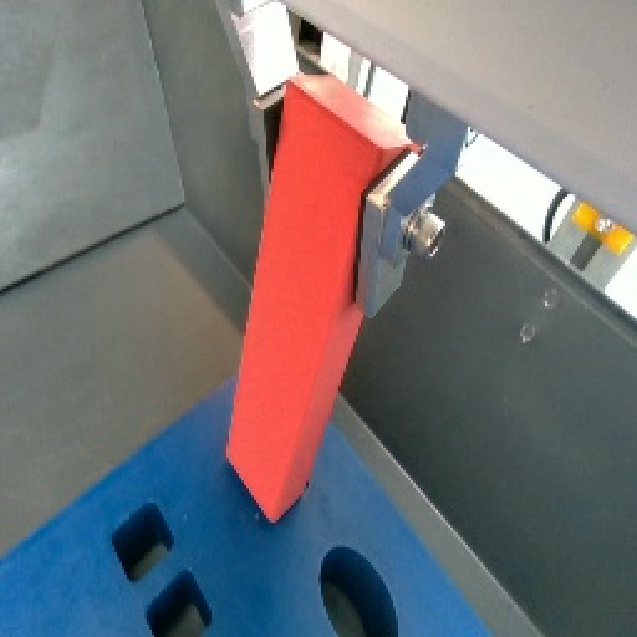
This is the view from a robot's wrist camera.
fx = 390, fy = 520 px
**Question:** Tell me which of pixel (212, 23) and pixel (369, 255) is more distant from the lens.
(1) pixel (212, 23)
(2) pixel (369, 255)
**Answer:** 1

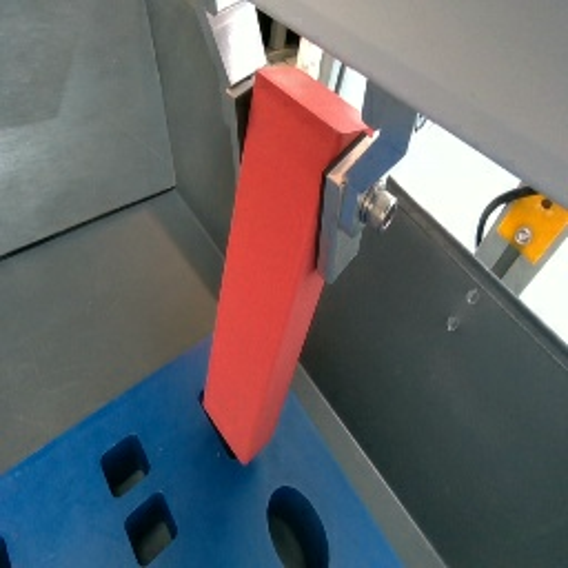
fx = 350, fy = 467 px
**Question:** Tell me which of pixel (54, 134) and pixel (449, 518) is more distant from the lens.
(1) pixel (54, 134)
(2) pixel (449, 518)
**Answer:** 1

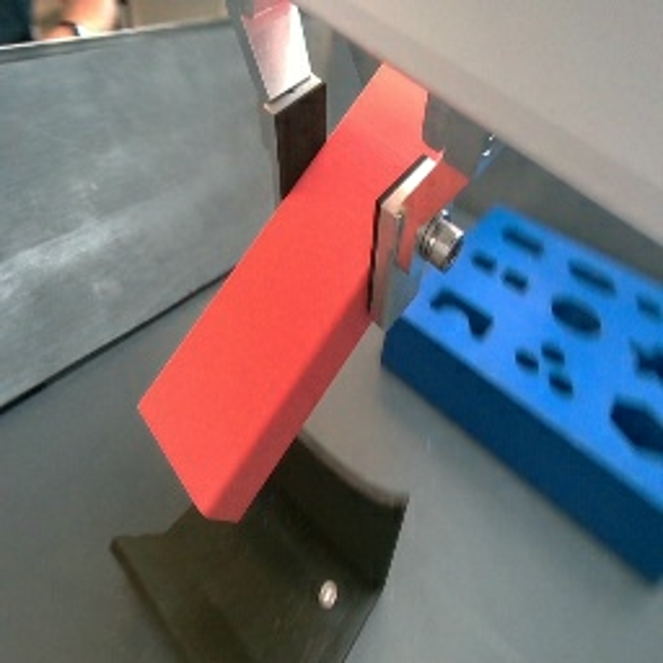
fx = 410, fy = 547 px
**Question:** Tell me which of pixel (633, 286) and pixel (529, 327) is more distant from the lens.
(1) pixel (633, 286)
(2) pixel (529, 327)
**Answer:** 1

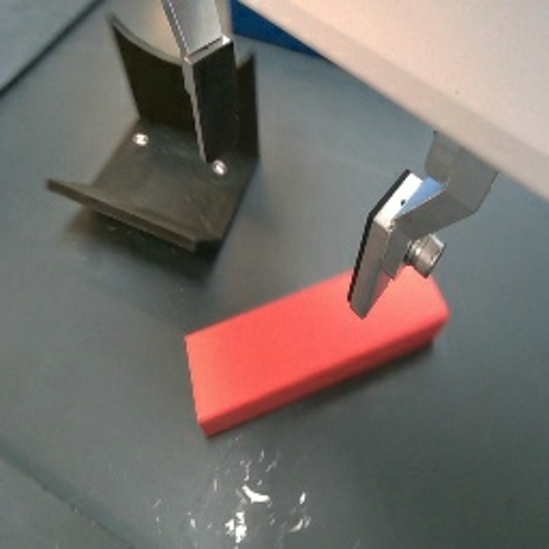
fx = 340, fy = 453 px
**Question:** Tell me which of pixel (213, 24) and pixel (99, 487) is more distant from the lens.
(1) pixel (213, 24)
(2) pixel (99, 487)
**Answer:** 2

